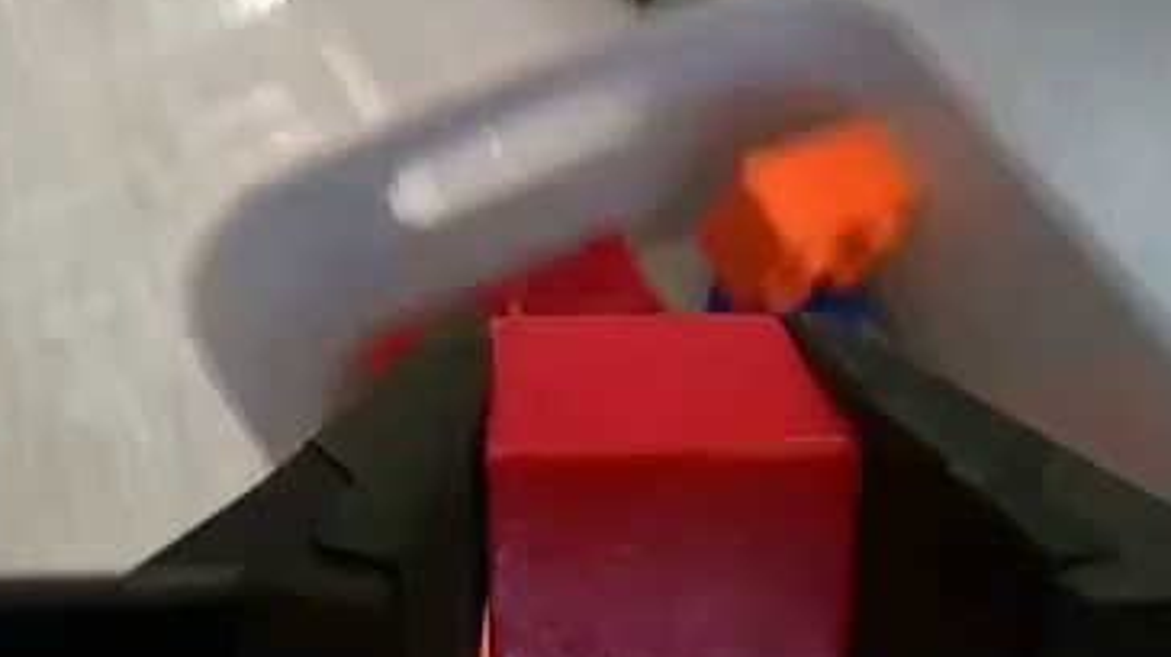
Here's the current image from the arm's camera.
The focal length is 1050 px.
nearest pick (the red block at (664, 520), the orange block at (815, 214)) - The red block.
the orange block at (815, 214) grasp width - 4 centimetres.
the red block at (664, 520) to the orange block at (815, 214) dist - 13 centimetres.
